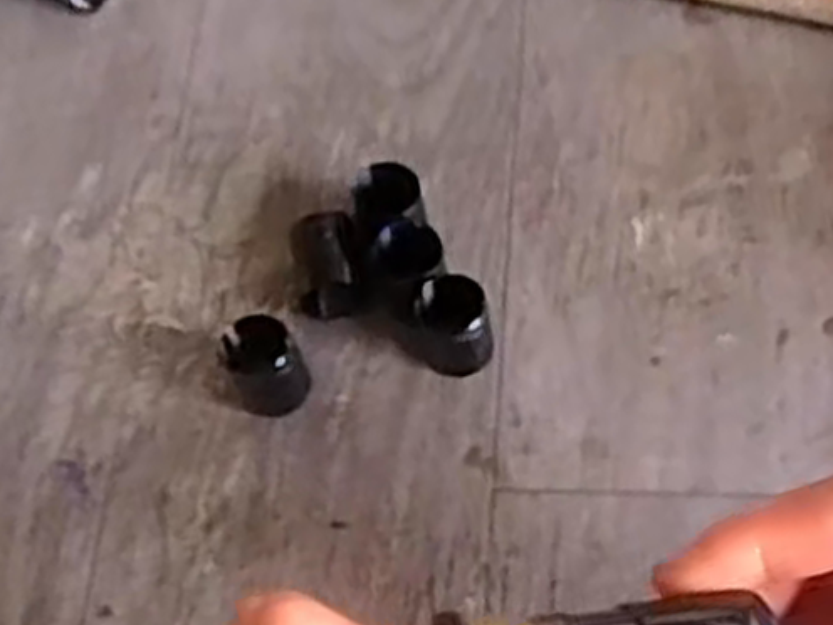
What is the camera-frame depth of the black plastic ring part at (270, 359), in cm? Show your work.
Edges: (265, 313), (265, 419)
Actual size parallel to the image plane ≈ 3.3 cm
Size in pixels = 419 − 313 = 106 px
Focal length ≈ 1290 px
Depth = focal length × actual size / size in pixels = 1290 × 3.3 / 106 = 40.2 cm
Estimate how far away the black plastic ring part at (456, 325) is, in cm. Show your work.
Edges: (451, 272), (451, 379)
Actual size parallel to the image plane ≈ 3.4 cm
Size in pixels = 379 − 272 = 107 px
Depth = focal length × actual size / size in pixels = 1290 × 3.4 / 107 = 41.0 cm
